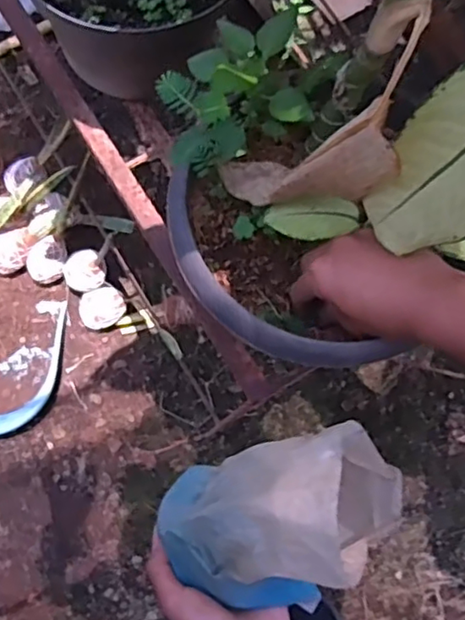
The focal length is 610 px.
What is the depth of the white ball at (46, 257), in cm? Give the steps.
Endpoints: (46, 236), (46, 286)
Actual span: about 8.8 cm
Apparent span = 286 - 236 = 50 px
Distance from the camera = focal length * actual span / apparent span = 610 * 8.8 / 50 = 107.4 cm
